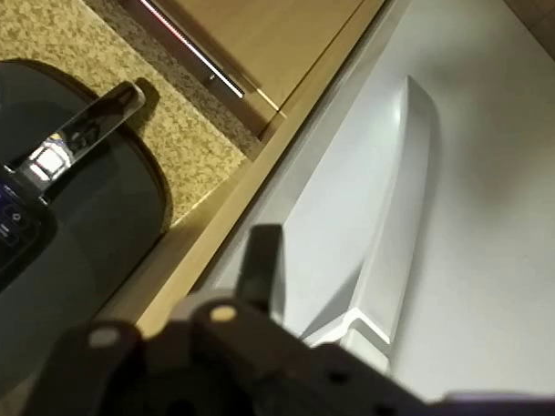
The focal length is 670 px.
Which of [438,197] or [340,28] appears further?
[340,28]

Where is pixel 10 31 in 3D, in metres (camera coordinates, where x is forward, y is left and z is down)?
(0.738, 0.282, -0.189)

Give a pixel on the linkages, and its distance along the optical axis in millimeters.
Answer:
[303, 374], 93 millimeters

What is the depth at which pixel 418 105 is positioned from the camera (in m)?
0.661

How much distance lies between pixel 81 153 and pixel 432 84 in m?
0.400

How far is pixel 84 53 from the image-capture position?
723 millimetres

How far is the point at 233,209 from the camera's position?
1.964ft

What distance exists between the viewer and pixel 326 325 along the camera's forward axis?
389mm

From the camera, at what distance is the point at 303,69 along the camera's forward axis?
0.984 meters

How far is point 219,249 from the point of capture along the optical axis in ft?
1.826

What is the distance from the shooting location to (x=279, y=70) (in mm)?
934

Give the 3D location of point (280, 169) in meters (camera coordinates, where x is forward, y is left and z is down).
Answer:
(0.618, -0.003, -0.036)

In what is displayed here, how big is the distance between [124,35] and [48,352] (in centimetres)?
32.3

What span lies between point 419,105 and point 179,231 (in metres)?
0.305

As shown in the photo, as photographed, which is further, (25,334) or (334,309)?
(25,334)

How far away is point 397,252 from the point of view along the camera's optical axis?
1.360 ft

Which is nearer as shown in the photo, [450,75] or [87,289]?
[87,289]

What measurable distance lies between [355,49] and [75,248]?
1.694 feet
